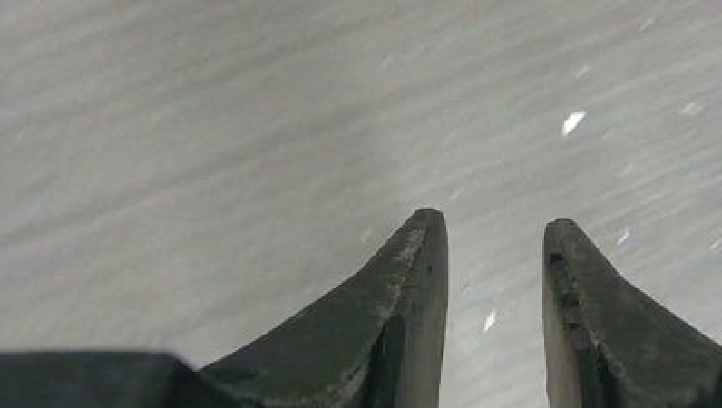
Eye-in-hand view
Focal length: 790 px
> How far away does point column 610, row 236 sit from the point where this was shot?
38.0 centimetres
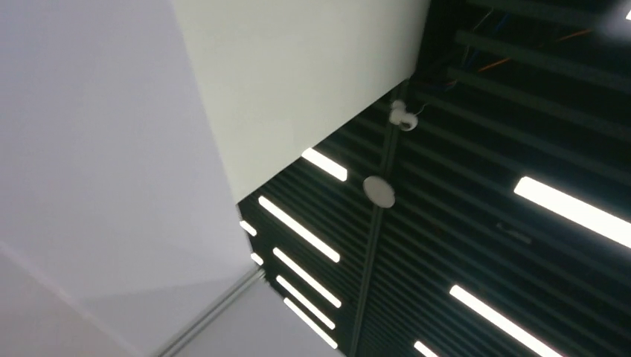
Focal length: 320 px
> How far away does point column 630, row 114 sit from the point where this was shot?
66.2 centimetres
